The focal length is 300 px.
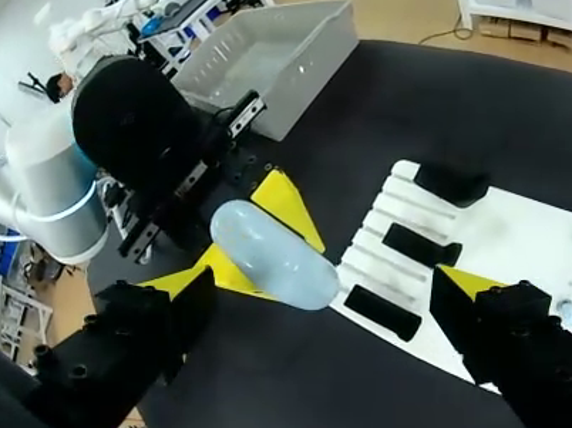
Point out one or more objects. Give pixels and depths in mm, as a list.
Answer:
- case (272,255): 106 mm

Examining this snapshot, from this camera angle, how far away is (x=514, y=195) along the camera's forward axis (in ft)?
0.666

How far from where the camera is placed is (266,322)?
0.975 feet

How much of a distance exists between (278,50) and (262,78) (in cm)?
8.2

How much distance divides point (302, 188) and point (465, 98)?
216 mm

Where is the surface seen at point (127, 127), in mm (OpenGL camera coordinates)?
(-94, 45, -152)

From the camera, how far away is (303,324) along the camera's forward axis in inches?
10.83

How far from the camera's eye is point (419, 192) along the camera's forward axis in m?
0.257

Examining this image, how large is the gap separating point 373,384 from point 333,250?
0.135m

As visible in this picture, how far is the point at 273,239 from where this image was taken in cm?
10.6

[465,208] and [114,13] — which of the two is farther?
[114,13]

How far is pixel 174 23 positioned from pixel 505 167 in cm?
179.0

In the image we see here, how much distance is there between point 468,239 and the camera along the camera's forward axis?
21.5 centimetres

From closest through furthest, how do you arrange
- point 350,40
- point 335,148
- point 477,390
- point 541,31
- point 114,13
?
1. point 477,390
2. point 335,148
3. point 350,40
4. point 541,31
5. point 114,13

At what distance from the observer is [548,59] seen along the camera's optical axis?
86.5 cm

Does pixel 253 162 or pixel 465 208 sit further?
pixel 465 208

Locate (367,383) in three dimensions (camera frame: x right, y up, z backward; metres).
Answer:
(0.062, -0.147, -0.220)

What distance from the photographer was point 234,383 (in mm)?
286
